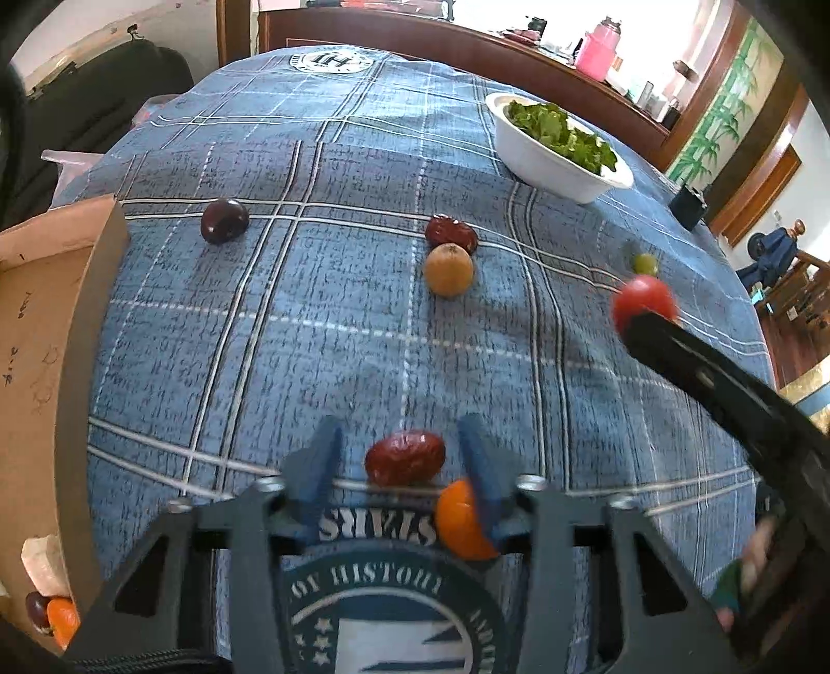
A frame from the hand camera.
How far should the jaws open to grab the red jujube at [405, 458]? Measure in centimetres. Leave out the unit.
3.0
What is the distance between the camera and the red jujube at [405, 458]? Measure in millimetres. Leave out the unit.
111
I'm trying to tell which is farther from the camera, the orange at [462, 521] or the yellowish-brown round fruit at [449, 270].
yellowish-brown round fruit
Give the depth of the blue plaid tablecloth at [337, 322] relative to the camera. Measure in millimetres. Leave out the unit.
149
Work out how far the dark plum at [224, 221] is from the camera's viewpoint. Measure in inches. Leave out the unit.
5.8
